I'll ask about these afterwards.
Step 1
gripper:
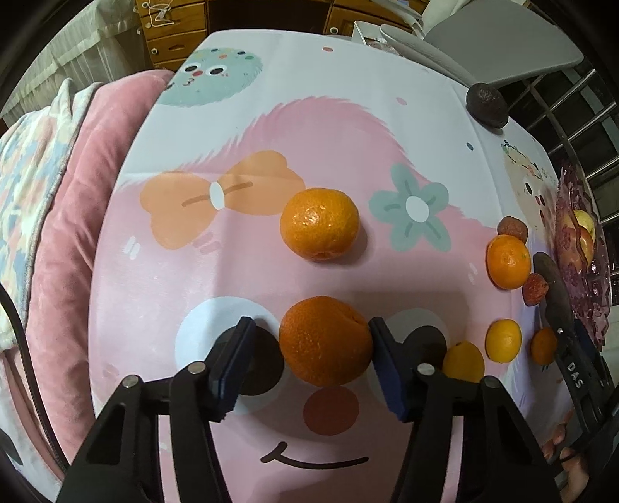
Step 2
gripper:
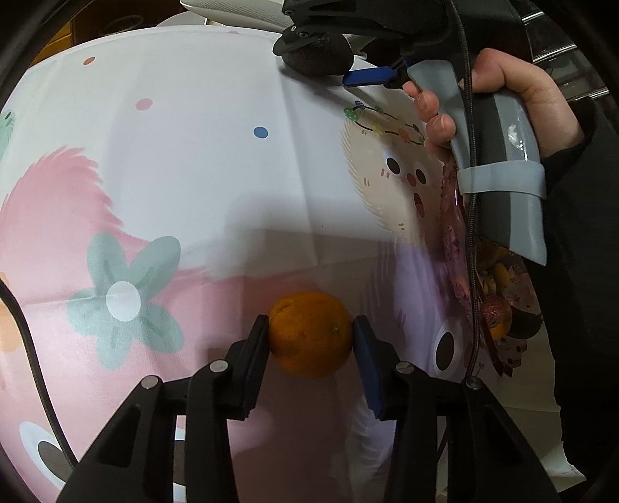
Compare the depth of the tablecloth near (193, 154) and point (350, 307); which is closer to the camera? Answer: The tablecloth near (193, 154) is nearer.
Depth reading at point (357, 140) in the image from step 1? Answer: It's 0.165 m away.
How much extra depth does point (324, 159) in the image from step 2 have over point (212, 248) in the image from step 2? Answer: Roughly 0.045 m.
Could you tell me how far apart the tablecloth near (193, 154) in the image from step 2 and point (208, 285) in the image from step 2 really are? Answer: It's about 0.079 m.
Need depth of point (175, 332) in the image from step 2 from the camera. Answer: It's about 0.106 m away.
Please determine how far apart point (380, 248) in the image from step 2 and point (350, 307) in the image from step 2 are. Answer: It's about 0.053 m.
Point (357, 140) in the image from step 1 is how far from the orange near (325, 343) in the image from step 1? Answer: Looks like 0.150 m.
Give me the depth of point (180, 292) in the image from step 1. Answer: 0.123 m.
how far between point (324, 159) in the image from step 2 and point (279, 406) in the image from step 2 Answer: That's roughly 0.171 m.
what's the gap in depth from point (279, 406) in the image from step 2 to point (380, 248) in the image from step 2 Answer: 0.054 m, approximately.
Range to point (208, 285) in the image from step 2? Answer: Its depth is about 0.118 m.
